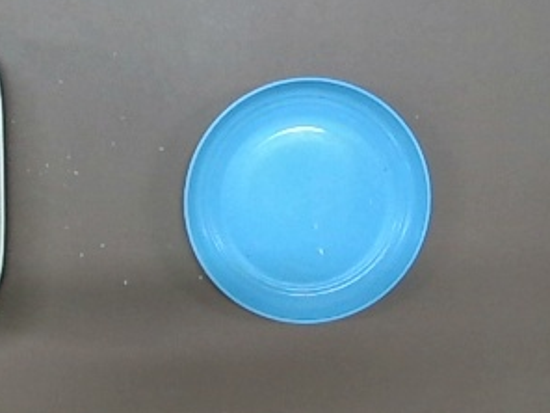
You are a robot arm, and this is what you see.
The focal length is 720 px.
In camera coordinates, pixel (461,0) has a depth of 59.6 centimeters.
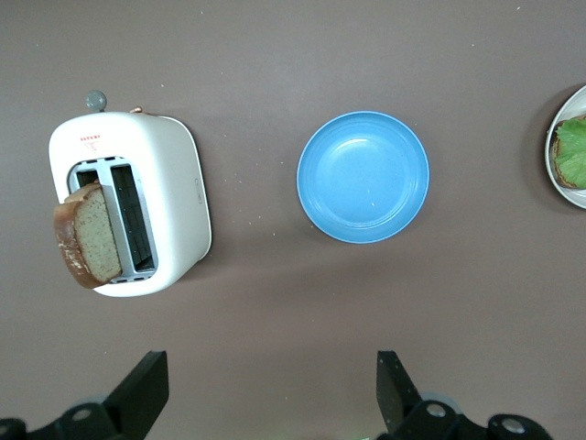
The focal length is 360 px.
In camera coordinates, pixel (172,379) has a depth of 64.5 centimeters.
